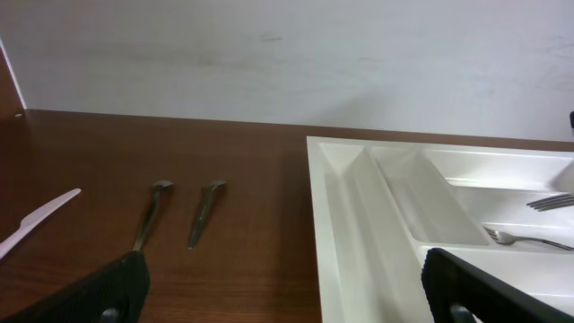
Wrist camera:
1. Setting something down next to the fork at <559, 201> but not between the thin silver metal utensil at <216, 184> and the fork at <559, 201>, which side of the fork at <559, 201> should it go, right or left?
right
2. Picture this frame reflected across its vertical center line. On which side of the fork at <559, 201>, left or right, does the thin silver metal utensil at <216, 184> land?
right
